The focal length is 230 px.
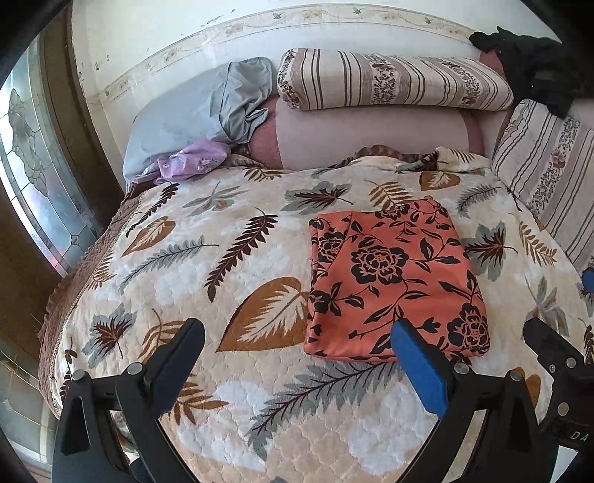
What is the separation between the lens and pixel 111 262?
1.403 ft

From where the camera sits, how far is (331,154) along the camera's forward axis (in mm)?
601

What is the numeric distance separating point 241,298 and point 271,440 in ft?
0.668

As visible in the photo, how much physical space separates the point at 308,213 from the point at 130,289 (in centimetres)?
38.9

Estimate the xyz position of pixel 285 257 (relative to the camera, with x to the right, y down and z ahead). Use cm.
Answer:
(-1.6, 0.5, 37.6)

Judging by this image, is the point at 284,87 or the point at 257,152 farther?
the point at 257,152

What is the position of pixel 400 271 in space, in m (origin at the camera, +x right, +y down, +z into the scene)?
(0.139, 0.022, 0.280)

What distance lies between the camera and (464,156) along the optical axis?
1.645ft

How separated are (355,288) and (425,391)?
8.25 inches

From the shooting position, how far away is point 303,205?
476 mm

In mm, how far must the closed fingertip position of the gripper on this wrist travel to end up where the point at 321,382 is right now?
153

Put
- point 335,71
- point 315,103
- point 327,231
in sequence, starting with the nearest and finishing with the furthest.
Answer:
point 327,231 < point 335,71 < point 315,103

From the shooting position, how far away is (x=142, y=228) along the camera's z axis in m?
0.502

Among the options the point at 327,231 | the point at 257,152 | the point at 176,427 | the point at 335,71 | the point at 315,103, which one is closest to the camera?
the point at 176,427

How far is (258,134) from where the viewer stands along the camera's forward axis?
60.5 centimetres

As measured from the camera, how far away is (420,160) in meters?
0.518

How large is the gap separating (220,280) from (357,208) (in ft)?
0.967

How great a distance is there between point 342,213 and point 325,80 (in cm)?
35.4

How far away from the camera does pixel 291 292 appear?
0.329 meters

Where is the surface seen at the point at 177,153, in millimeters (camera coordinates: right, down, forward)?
(-354, -302, 568)

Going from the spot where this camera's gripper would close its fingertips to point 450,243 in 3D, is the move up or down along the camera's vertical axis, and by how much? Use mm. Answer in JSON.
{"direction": "up", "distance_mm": 51}

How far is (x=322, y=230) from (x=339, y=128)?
1.289 ft

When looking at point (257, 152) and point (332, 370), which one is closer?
point (332, 370)

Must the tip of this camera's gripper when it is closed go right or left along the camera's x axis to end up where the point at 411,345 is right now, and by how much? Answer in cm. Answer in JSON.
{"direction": "right", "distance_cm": 5.3}

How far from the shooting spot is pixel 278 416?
8.05 inches

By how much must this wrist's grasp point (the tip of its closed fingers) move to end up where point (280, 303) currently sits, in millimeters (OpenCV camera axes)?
(-22, 34, 187)

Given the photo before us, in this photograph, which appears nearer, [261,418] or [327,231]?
[261,418]
